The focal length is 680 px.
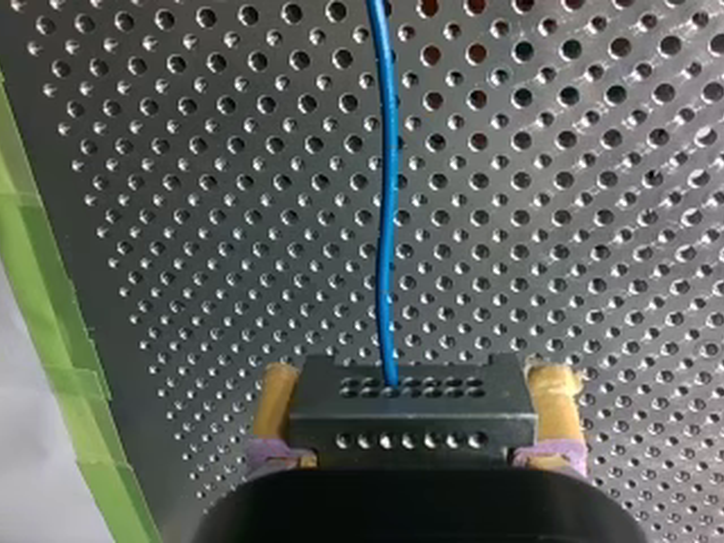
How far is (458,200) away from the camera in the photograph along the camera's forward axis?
341 mm

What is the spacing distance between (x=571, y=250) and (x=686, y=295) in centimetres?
6.5

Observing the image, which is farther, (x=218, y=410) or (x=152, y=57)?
(x=218, y=410)

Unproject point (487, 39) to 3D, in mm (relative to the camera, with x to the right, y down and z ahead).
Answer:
(54, -100, 294)

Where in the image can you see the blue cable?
(390,193)

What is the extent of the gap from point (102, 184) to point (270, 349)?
0.433 feet

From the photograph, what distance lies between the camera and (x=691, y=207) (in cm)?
31.5

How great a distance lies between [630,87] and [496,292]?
0.12 m

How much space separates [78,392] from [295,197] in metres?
0.23

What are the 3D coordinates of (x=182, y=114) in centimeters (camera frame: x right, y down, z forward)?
(-8.7, -7.7, 34.3)

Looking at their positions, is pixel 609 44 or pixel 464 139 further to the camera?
pixel 464 139

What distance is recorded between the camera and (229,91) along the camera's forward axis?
0.33m

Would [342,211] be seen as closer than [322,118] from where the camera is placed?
No

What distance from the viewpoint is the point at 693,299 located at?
341 mm

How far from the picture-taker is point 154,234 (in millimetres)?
387

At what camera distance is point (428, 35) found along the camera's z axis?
0.30 metres

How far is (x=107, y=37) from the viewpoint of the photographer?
0.33 m

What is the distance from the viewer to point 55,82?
0.35 meters
